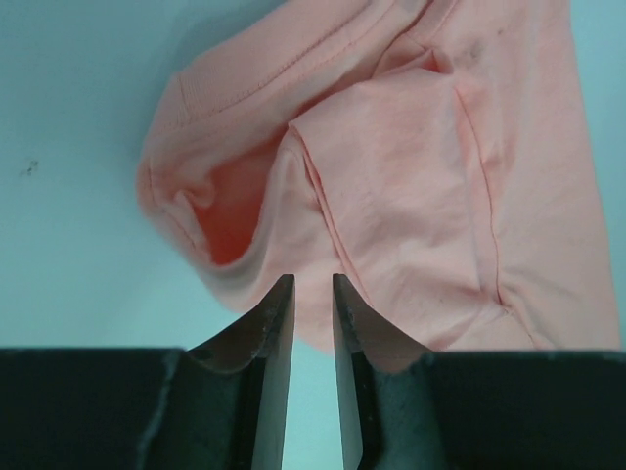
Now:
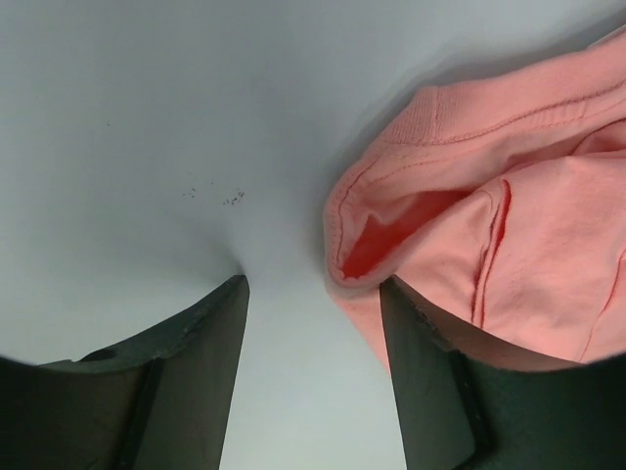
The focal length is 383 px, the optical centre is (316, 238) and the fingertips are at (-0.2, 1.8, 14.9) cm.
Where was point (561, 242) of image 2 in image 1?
[395, 165]
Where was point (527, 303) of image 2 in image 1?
[391, 232]
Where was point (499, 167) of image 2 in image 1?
[289, 116]
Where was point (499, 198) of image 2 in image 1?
[298, 146]
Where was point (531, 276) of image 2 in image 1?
[385, 205]
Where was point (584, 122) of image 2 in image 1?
[357, 47]
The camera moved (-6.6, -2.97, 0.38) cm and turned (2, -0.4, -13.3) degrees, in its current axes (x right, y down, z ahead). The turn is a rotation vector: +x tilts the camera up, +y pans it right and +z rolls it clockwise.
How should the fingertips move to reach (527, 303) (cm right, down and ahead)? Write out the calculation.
Same point in image 1: (391, 232)
Lens distortion: small
Without the rotation = (391, 232) rotated by (-2, 0.4, 13.3) degrees = (392, 263)
Shift in x = 392 − 527 = -135 px
Pixels from centre = 392 − 316 = 76 px
Depth = (focal length × move right − pixels from centre × move ahead) ÷ shift = (383 × (-6.6) − 76 × 0.38) ÷ (-135) = (-2527.8 − 28.88) ÷ (-135) = -2556.68 ÷ (-135) = 18.9 cm
Right of the camera = (x − centre x) × depth ÷ focal length = (527 − 316) × 18.9 ÷ 383 = 10.4 cm
Down from the camera = (y − centre y) × depth ÷ focal length = (303 − 238) × 18.9 ÷ 383 = 3.2 cm
Offset = (right, down, depth) − fingertips = (10.4, 3.2, 18.9) − (-0.2, 1.8, 14.9) = (10.6, 1.4, 4.0) cm
Would closing now pinch that exact spot? no
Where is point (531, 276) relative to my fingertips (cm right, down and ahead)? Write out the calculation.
Same point in image 1: (385, 205)
Lens distortion: small
Without the rotation = (385, 205) rotated by (-2, 0.4, 13.3) degrees = (392, 235)
Shift in x = 392 − 531 = -139 px
Pixels from centre = 392 − 316 = 76 px
Depth = (focal length × move right − pixels from centre × move ahead) ÷ shift = (383 × (-6.6) − 76 × 0.38) ÷ (-139) = (-2527.8 − 28.88) ÷ (-139) = -2556.68 ÷ (-139) = 18.4 cm
Right of the camera = (x − centre x) × depth ÷ focal length = (531 − 316) × 18.4 ÷ 383 = 10.3 cm
Down from the camera = (y − centre y) × depth ÷ focal length = (276 − 238) × 18.4 ÷ 383 = 1.8 cm
Offset = (right, down, depth) − fingertips = (10.3, 1.8, 18.4) − (-0.2, 1.8, 14.9) = (10.5, 0.0, 3.5) cm
Would closing now pinch that exact spot? no
